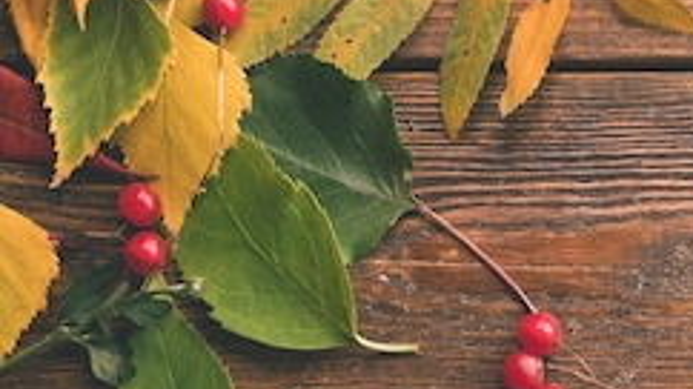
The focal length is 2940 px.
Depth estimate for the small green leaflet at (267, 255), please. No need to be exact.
It's 67 cm away.
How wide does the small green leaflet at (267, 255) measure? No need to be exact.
It measures about 3 cm.
